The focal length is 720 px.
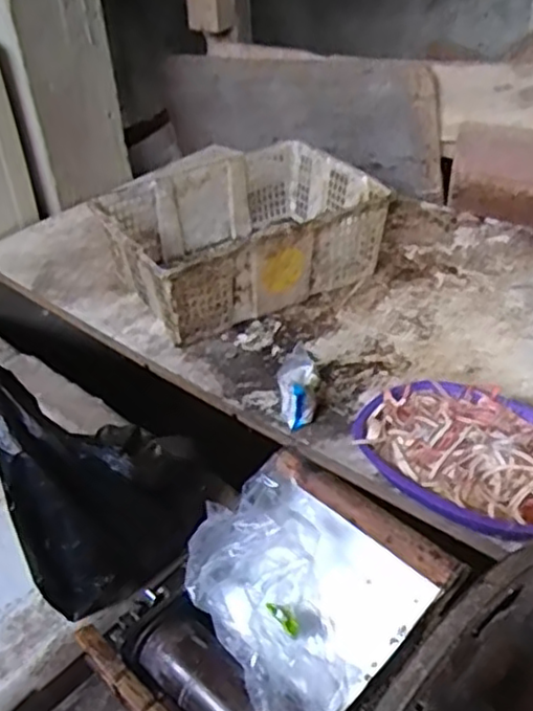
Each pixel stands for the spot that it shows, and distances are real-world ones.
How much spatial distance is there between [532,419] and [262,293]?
513 millimetres

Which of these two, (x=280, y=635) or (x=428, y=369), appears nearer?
(x=280, y=635)

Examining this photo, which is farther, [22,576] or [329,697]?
[22,576]

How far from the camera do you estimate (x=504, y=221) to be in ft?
5.051

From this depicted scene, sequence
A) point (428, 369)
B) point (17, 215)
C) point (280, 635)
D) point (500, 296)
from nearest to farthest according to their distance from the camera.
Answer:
point (280, 635), point (428, 369), point (500, 296), point (17, 215)

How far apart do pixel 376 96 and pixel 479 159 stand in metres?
0.261

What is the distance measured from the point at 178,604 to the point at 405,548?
187mm

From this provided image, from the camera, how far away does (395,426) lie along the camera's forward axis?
3.141ft

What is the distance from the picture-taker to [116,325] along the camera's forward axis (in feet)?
4.331

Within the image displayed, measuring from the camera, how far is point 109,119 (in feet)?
5.513

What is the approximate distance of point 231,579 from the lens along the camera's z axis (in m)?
0.542

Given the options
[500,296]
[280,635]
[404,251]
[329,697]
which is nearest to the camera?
[329,697]

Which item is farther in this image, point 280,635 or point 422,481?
point 422,481

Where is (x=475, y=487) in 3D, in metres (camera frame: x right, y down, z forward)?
(0.246, 0.157, 0.859)

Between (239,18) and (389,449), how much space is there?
139.5cm

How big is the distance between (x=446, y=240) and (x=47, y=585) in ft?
3.431

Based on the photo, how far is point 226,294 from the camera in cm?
124.6

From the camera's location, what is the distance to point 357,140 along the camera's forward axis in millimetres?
1717

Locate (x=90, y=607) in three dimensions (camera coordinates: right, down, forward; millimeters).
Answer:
(-214, 307, 837)

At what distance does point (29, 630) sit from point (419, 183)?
128.4 cm

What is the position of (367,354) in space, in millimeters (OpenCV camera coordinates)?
(165, 1, 1212)

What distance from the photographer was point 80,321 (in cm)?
134.8

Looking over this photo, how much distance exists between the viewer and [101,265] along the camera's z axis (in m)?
1.478
